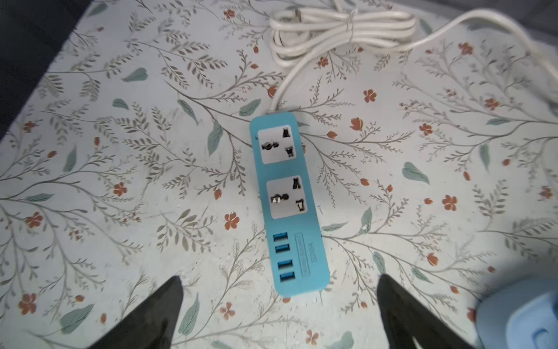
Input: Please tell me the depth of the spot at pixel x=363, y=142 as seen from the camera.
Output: 0.227 meters
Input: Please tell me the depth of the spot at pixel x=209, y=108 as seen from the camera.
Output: 0.236 meters
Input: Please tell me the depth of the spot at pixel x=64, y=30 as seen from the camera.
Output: 0.285 meters
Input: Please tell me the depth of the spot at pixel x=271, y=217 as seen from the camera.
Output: 0.179 meters
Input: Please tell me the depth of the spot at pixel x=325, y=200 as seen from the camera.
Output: 0.213 meters
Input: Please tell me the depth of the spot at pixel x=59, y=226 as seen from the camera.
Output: 0.207 meters
